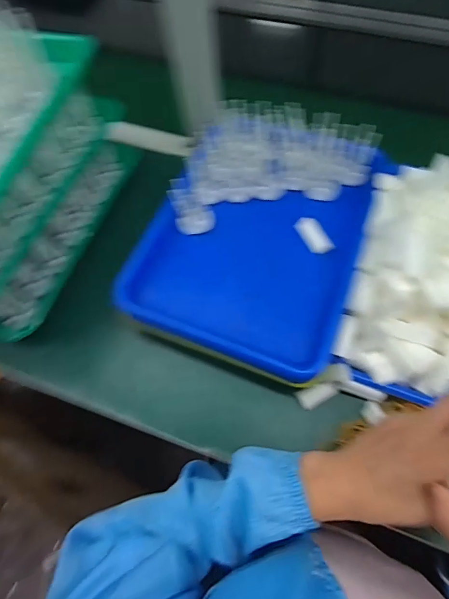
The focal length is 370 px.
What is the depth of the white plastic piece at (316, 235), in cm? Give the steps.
Edges: (301, 217), (325, 253)
Real size ~ 5.4 cm
Apparent size = sqrt((325 - 301)**2 + (253 - 217)**2) = 43 px
Depth = focal length * real size / apparent size = 370 * 5.4 / 43 = 46.5 cm
